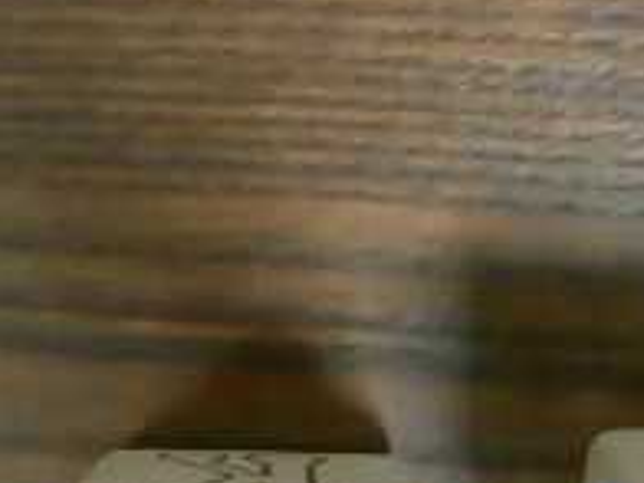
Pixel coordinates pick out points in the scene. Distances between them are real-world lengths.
How distant is the point at (182, 185) from the point at (619, 428)? Tell me briefly.
5.2 centimetres or so.
How far away from the viewer does the point at (165, 218) sit? Tell me briefly.
Depth: 10.7 centimetres.
Please report the distance between the lens and the point at (205, 83). Tell me briefly.
Roughly 10.4 centimetres.
Depth of the point at (18, 126) from the viewer? Tell me briefly.
That's 10.4 centimetres.
How far is the point at (182, 185) from me, looking through this camera? Tell me briefly.
Close to 10.7 centimetres.
